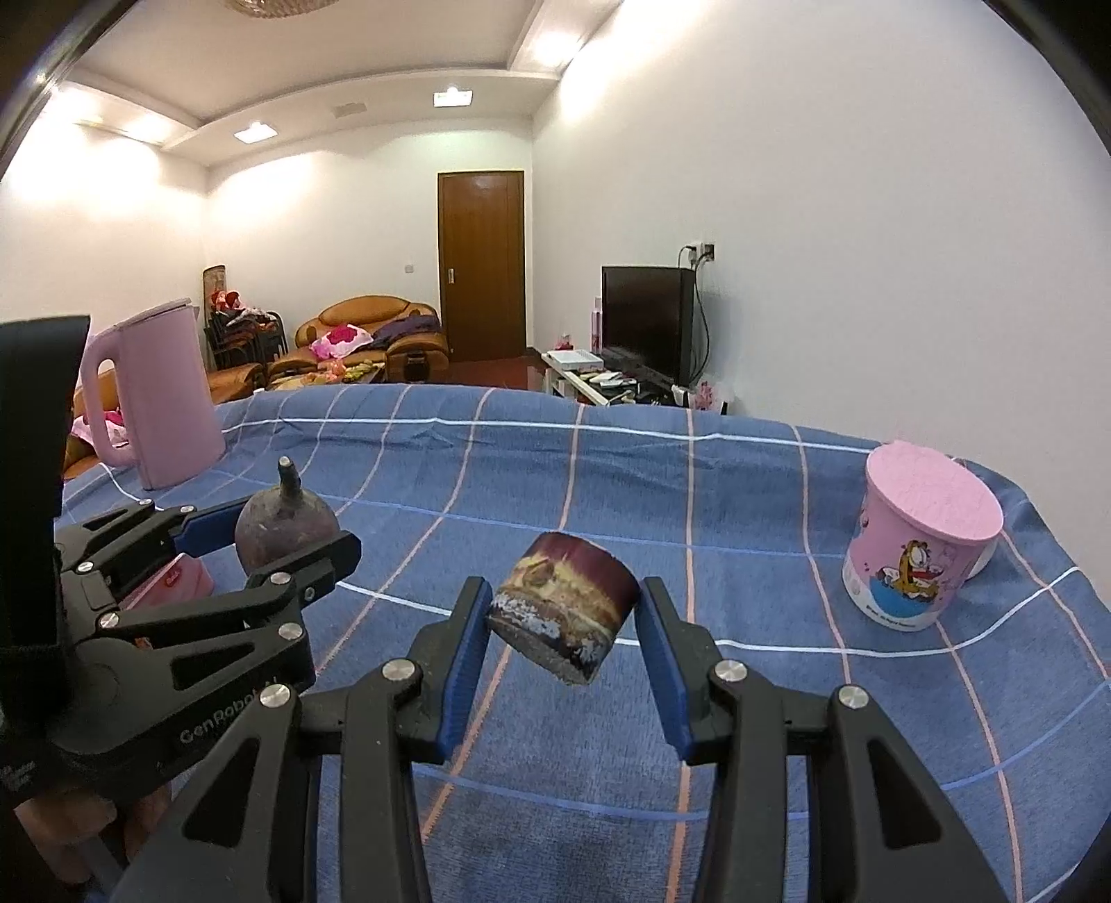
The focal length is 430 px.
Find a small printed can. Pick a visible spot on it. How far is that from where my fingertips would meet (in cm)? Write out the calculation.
Where the fingertips would meet: at (563, 595), depth: about 12.9 cm
Small printed can: at (564, 600), depth: about 9.8 cm
Forward = object depth - fingertip depth = 9.8 - 12.9 = -3.1 cm
Right of the fingertips: about 0.0 cm
Down from the fingertips: about -0.8 cm
Straight-line distance = sqrt(forward^2 + right^2 + down^2) = sqrt((-3.1)^2 + 0.0^2 + (-0.8)^2) = 3.2 cm
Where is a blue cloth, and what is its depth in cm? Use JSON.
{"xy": [569, 801], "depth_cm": 12.6}
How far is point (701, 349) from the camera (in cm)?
152.6
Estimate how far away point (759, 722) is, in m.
0.059
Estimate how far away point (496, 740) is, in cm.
15.2
